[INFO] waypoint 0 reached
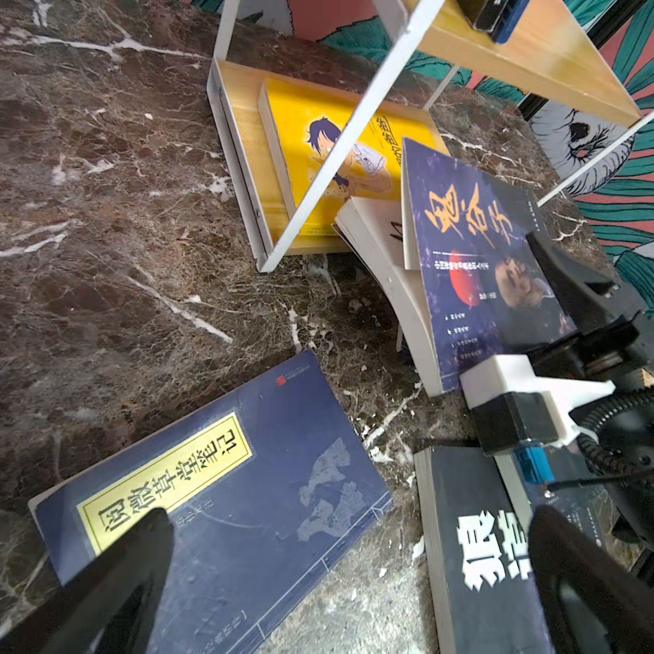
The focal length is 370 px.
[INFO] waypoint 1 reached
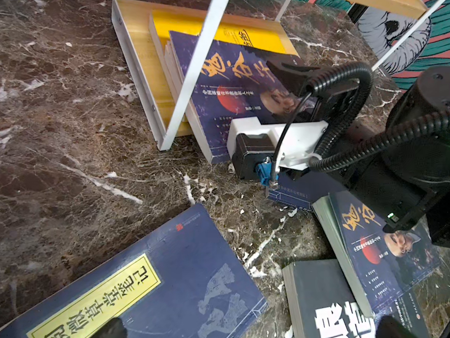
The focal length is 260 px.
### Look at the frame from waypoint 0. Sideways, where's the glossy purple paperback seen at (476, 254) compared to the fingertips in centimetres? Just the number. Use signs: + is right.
9.8

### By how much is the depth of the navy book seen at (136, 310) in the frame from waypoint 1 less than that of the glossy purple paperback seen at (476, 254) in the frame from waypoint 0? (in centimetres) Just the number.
5.1

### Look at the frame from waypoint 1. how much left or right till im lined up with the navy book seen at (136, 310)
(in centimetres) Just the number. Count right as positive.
-9.5

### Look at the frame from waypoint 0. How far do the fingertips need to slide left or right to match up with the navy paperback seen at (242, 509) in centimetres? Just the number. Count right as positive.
-6.5

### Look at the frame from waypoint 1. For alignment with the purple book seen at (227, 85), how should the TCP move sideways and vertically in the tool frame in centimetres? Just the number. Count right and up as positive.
-2.1, 4.8

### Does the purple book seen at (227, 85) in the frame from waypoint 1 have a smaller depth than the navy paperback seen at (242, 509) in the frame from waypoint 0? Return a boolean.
false

